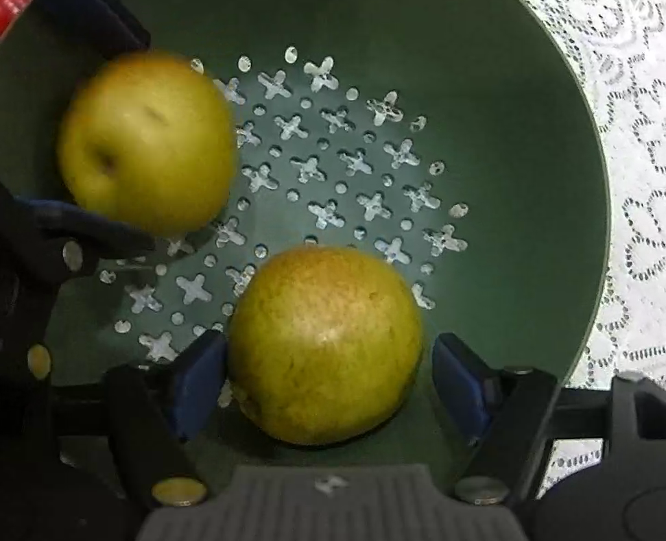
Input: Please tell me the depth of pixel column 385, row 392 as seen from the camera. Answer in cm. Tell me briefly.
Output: Looks like 14.3 centimeters.
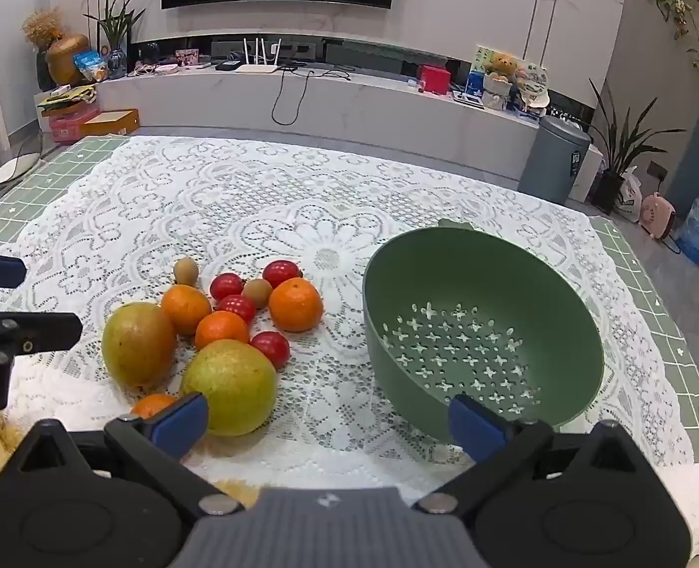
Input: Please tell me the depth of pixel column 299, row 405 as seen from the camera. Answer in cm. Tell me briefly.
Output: Looks like 26.9 centimeters.
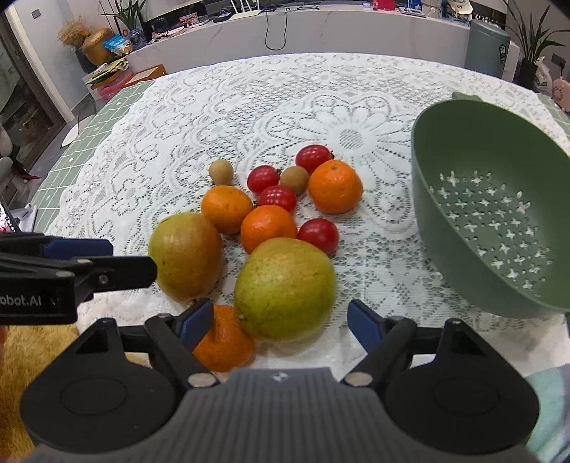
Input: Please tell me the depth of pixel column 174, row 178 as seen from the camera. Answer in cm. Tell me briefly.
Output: Looks like 29.5 centimeters.
